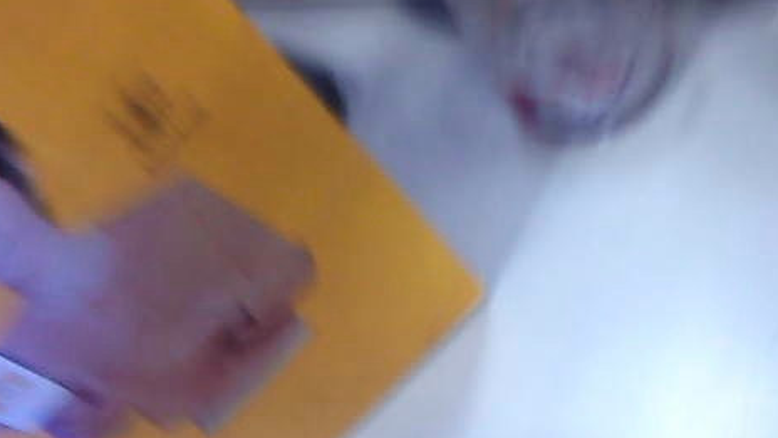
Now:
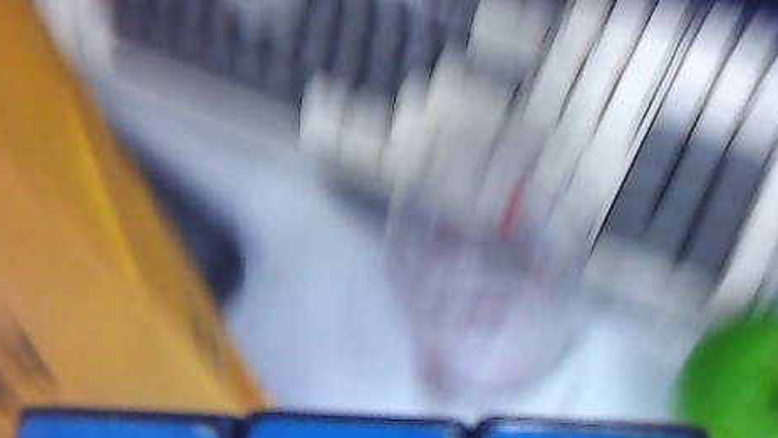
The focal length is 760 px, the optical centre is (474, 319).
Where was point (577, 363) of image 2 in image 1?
[696, 75]
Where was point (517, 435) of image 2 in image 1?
moved
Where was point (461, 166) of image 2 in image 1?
out of view
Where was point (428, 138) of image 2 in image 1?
out of view
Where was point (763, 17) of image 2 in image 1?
out of view
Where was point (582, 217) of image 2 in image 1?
out of view
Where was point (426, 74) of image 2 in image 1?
out of view
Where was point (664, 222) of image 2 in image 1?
out of view
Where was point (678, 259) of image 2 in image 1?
out of view
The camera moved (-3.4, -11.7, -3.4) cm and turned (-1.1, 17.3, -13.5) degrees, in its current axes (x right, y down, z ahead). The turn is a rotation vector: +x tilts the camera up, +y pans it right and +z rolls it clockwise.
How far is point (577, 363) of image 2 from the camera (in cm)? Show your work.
Match in image 1: (696, 75)
Lens distortion: small
With the camera's turn undone = (696, 75) rotated by (1.1, -17.3, 13.5) degrees = (513, 101)
Shift in y = 101 - 363 = -262 px
Pixels from centre = 101 - 319 = -218 px
Depth = (focal length × move down - pixels from centre × move ahead) / shift = (760 × (-11.7) - (-218) × (-3.4)) / (-262) = (-8892 - 741.2) / (-262) = -9633.2 / (-262) = 36.8 cm
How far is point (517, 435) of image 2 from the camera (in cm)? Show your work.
Match in image 1: it moved, so can't triangulate
Depth by eye ≈ 7.2 cm
